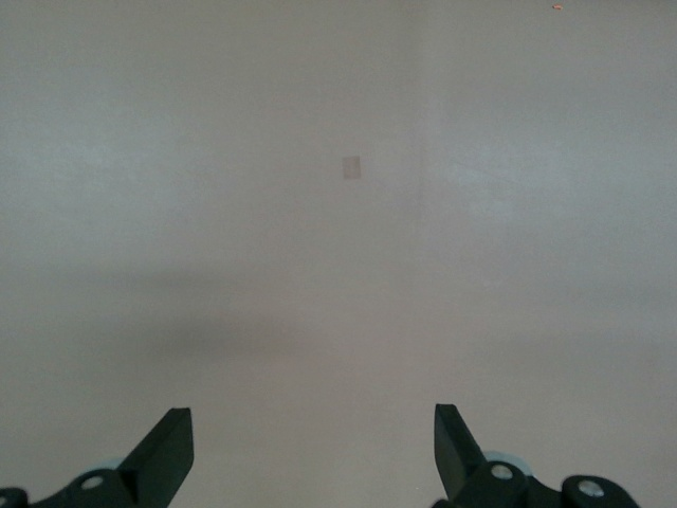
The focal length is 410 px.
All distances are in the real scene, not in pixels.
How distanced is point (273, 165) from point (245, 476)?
1.475 feet

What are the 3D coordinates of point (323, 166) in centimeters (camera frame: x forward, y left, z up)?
(55.0, 2.5, 12.3)

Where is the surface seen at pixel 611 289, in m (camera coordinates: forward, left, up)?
(0.572, -0.380, -0.043)

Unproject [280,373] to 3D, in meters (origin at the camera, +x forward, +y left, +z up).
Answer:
(0.581, 0.086, -0.162)

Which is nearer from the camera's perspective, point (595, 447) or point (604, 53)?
point (604, 53)

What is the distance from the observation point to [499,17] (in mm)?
532

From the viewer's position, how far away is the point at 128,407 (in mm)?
583

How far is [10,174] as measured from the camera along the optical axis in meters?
0.545

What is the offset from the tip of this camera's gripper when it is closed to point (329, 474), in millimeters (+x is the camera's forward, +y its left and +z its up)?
(434, 8, -255)

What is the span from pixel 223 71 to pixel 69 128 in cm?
22.0

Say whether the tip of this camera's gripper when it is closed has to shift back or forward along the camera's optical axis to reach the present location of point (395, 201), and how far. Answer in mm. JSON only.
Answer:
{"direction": "forward", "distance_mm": 392}

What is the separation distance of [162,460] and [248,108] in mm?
496

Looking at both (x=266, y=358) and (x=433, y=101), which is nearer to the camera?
(x=433, y=101)

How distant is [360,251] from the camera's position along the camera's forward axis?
56.3 centimetres

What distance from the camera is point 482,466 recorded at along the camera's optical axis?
109mm

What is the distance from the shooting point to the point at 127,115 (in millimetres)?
540

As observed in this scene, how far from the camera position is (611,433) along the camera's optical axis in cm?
59.5

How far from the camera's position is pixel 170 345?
1.883ft

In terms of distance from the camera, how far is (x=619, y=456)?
600 mm

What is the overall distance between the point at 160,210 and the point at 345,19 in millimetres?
351

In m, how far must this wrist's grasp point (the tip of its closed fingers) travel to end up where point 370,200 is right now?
0.419

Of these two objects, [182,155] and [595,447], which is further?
[595,447]

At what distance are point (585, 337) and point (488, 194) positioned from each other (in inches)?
9.81

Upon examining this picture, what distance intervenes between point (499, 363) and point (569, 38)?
0.449 meters

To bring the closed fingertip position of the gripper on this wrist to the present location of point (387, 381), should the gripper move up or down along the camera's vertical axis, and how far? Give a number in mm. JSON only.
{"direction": "down", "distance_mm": 113}
